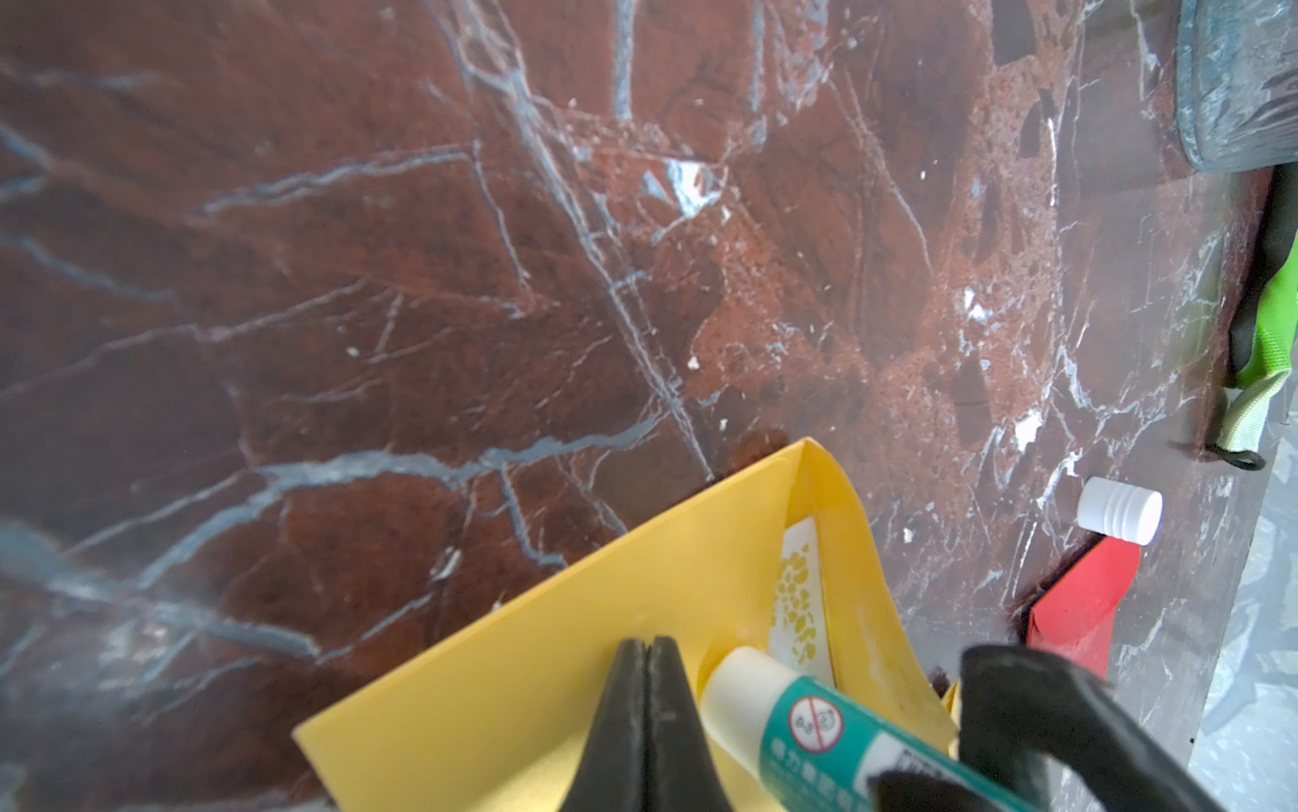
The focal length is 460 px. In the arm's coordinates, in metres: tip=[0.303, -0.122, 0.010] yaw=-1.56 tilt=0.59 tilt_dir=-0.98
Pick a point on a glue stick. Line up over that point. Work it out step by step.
Glue stick: at (806, 725)
Where the gripper would land: (635, 647)
Gap right in the image ≈ 0.021 m
Gap up in the image ≈ -0.004 m
Image right, in the arm's axes = (cos(yaw), sin(yaw)) = (cos(-1.56), sin(-1.56)) = (0.011, -1.000)
Image up, in the arm's axes = (-sin(yaw), cos(yaw)) = (1.000, 0.011)
Move = gap right · image right + gap up · image up = 0.021 · (0.011, -1.000) + (-0.004) · (1.000, 0.011) = (-0.004, -0.021) m
Goal = tip + move = (0.303, -0.122) + (-0.004, -0.021) = (0.299, -0.143) m
Distance to move = √((-0.004)² + (-0.021)²) = 0.021 m
Lined up before the move (within 0.02 m)? 0.021 ≥ 0.02, so no
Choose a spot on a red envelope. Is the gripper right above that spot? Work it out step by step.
Red envelope: at (1074, 604)
Where the gripper would land: (635, 647)
Gap right in the image ≈ 0.230 m
Gap up in the image ≈ -0.058 m (measured in the arm's xy plane; from this camera angle, the point appears above the landing spot)
Image right, in the arm's axes = (cos(yaw), sin(yaw)) = (cos(-1.56), sin(-1.56)) = (0.011, -1.000)
Image up, in the arm's axes = (-sin(yaw), cos(yaw)) = (1.000, 0.011)
Move = gap right · image right + gap up · image up = 0.230 · (0.011, -1.000) + (-0.058) · (1.000, 0.011) = (-0.055, -0.231) m
Goal = tip + move = (0.303, -0.122) + (-0.055, -0.231) = (0.248, -0.353) m
Distance to move = √((-0.055)² + (-0.231)²) = 0.237 m
Lined up (within 0.02 m)? 0.237 ≥ 0.02, so no
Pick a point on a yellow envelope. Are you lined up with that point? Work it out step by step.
Yellow envelope: at (563, 633)
Where the gripper would land: (635, 647)
Gap right in the image ≈ -0.016 m
Gap up in the image ≈ 0.010 m
Image right, in the arm's axes = (cos(yaw), sin(yaw)) = (cos(-1.56), sin(-1.56)) = (0.011, -1.000)
Image up, in the arm's axes = (-sin(yaw), cos(yaw)) = (1.000, 0.011)
Move = gap right · image right + gap up · image up = -0.016 · (0.011, -1.000) + 0.010 · (1.000, 0.011) = (0.010, 0.016) m
Goal = tip + move = (0.303, -0.122) + (0.010, 0.016) = (0.313, -0.106) m
Distance to move = √(0.010² + 0.016²) = 0.019 m
Lined up (within 0.02 m)? 0.019 < 0.02, so yes
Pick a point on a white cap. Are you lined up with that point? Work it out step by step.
White cap: at (1119, 510)
Where the gripper would land: (635, 647)
Gap right in the image ≈ 0.237 m
Gap up in the image ≈ -0.014 m (measured in the arm's xy plane; from this camera angle, the point appears above the landing spot)
Image right, in the arm's axes = (cos(yaw), sin(yaw)) = (cos(-1.56), sin(-1.56)) = (0.011, -1.000)
Image up, in the arm's axes = (-sin(yaw), cos(yaw)) = (1.000, 0.011)
Move = gap right · image right + gap up · image up = 0.237 · (0.011, -1.000) + (-0.014) · (1.000, 0.011) = (-0.011, -0.237) m
Goal = tip + move = (0.303, -0.122) + (-0.011, -0.237) = (0.292, -0.359) m
Distance to move = √((-0.011)² + (-0.237)²) = 0.237 m
Lined up (within 0.02 m)? 0.237 ≥ 0.02, so no
